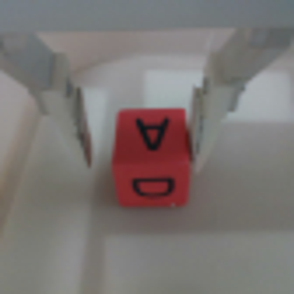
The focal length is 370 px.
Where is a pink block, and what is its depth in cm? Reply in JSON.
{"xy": [155, 159], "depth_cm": 16.6}
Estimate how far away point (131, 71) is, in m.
0.26
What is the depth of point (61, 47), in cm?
25.0
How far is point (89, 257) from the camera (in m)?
0.17
